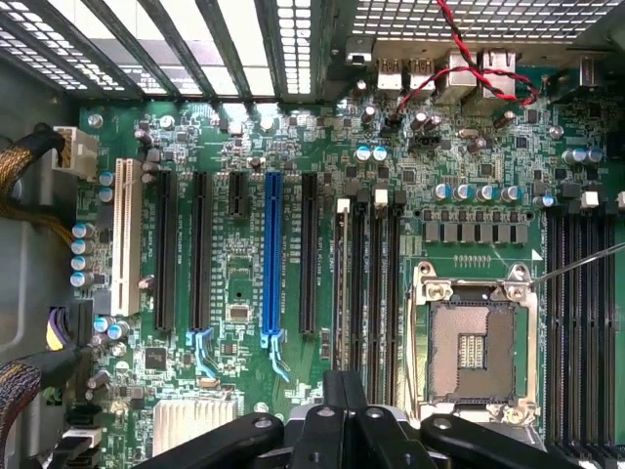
the surface at [232, 230] distance to camera (metres): 0.226
the surface at [201, 287] observed depth (metres): 0.215
the surface at [498, 401] distance from lens (metres): 0.222
est. distance the surface at [604, 393] to the surface at [182, 134] (metres): 0.291
camera depth of the surface at [604, 393] (metres): 0.223
the surface at [424, 291] depth estimate (metres): 0.223
the surface at [182, 134] depth value (metres): 0.226
